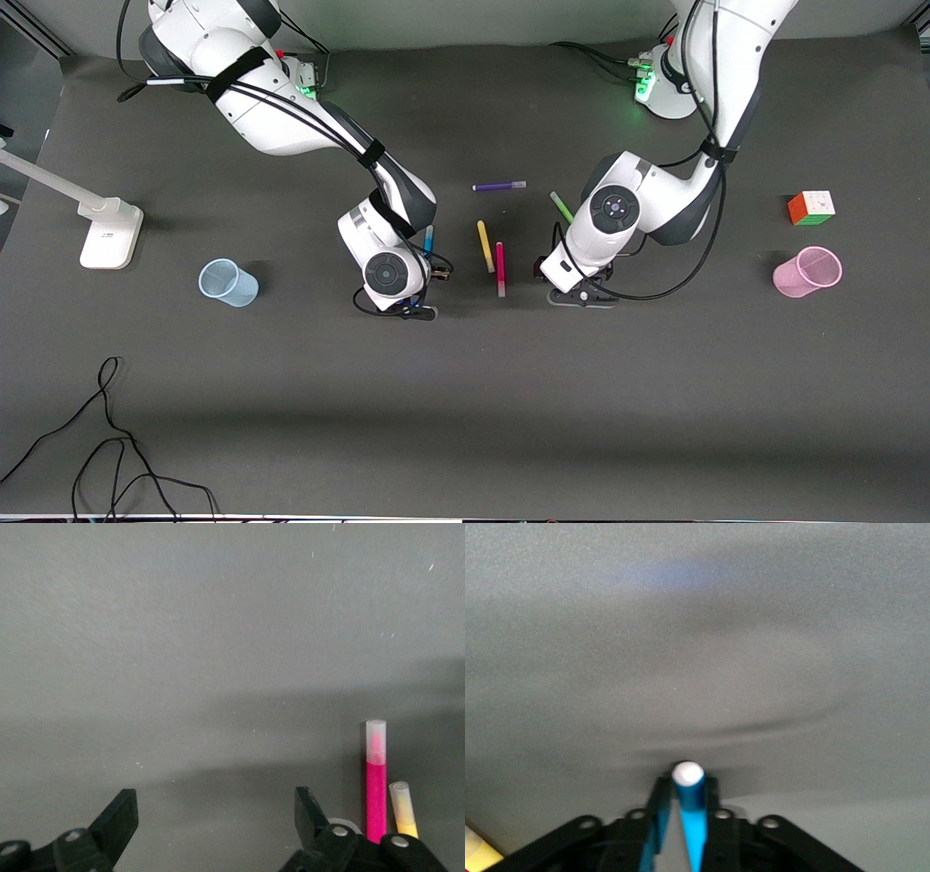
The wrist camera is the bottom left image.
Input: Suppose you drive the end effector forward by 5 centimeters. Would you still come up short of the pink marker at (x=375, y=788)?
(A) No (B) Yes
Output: (B)
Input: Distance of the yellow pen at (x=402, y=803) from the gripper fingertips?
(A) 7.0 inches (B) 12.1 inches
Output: (A)
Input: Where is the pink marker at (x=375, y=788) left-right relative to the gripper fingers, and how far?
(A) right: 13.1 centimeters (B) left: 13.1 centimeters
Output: (A)
